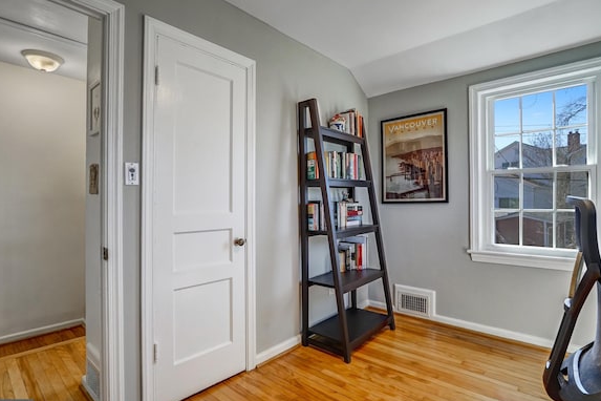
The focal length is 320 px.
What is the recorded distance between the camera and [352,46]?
2686 mm

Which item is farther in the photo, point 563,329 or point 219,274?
point 219,274

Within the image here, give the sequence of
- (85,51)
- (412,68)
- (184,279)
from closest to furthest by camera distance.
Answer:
(184,279) < (85,51) < (412,68)

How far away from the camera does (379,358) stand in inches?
89.8

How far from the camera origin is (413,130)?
3.08 metres

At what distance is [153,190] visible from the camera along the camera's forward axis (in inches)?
65.5

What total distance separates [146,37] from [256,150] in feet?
3.01

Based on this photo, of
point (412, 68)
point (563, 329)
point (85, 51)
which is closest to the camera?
point (563, 329)

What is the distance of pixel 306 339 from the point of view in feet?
8.16

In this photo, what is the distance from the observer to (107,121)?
151cm

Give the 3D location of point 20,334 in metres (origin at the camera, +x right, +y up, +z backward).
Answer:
(-2.32, -1.11, -2.59)

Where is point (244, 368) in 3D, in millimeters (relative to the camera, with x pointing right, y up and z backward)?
(-373, -1128, -2113)

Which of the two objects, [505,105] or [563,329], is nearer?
[563,329]

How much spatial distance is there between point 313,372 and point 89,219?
1692 mm

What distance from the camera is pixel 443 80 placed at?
2.92m

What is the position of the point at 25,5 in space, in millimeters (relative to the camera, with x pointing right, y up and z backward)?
(-1560, 1104, -1765)

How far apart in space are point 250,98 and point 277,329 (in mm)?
1677

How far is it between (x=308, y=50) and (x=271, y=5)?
2.06ft

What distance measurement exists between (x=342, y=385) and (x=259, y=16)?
8.17 feet

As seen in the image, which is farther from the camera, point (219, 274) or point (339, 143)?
point (339, 143)

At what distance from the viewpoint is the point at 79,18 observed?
6.24 feet

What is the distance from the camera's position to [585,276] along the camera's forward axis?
3.33 ft

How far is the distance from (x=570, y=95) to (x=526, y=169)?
2.03ft
